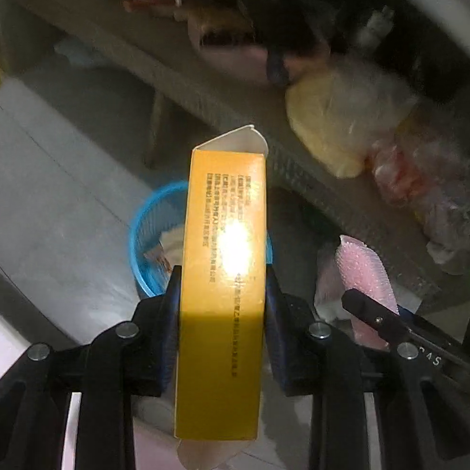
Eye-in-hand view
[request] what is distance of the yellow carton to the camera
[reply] 10.4 cm
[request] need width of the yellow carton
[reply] 2.9 cm
